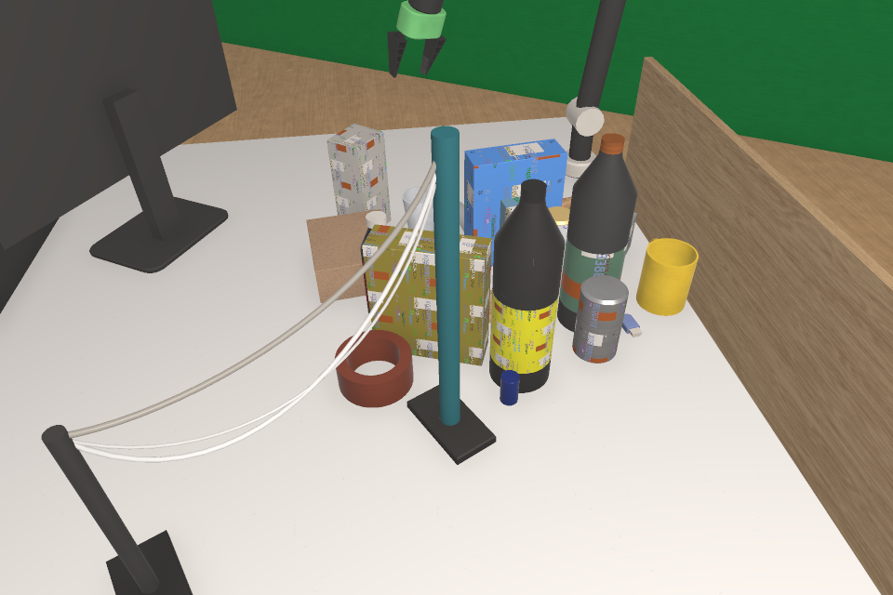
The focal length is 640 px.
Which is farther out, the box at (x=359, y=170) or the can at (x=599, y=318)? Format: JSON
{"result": "box"}
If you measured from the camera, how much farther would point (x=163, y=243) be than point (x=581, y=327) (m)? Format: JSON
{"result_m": 0.275}
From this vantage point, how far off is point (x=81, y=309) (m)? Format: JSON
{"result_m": 1.076}
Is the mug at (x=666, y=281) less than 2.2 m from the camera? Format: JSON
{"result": true}
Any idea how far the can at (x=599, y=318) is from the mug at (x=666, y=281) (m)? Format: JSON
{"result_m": 0.169}
